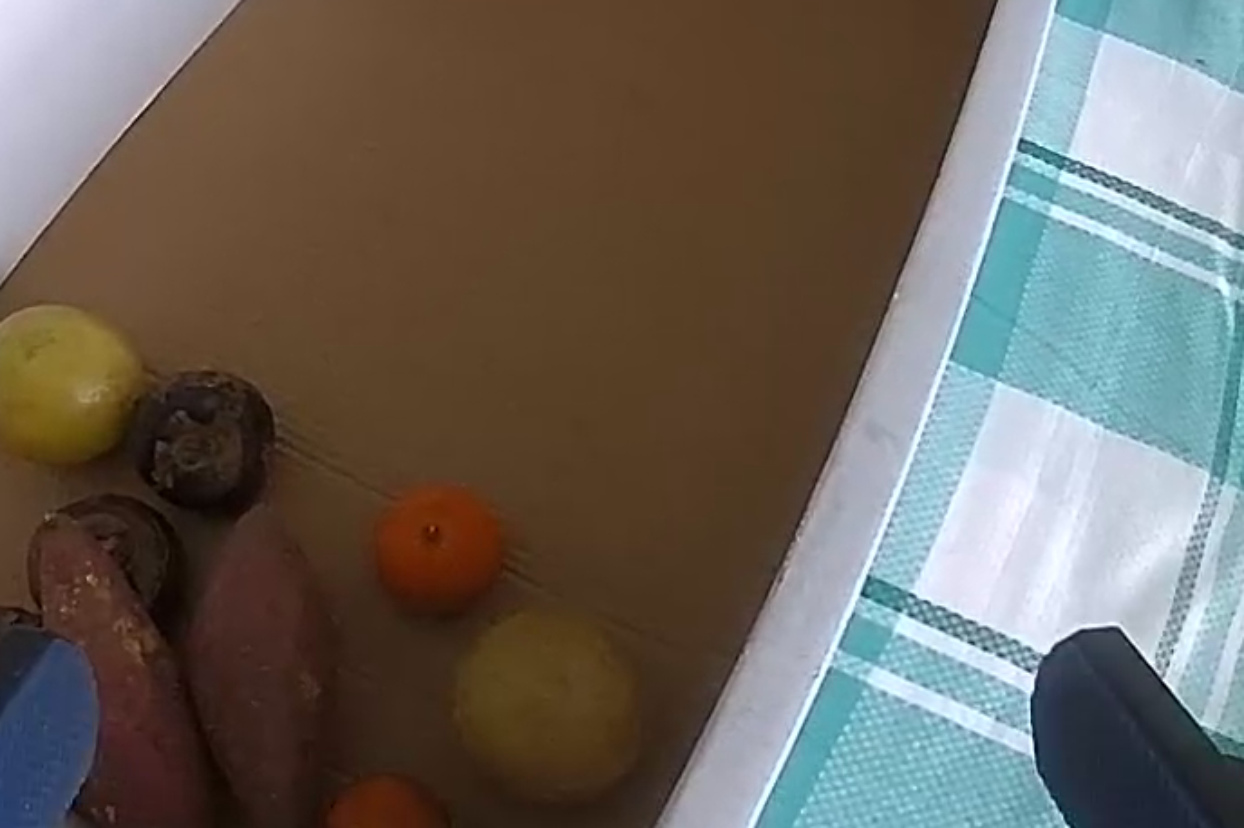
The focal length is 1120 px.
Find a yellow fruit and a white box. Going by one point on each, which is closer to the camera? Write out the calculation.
Yellow fruit: pixel (545, 707), depth ≈ 25.2 cm
White box: pixel (111, 84), depth ≈ 38.5 cm
Comparison: 25.2 < 38.5
Answer: yellow fruit
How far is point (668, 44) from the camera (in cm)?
40.2
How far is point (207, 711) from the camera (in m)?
0.260
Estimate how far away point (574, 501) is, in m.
0.313
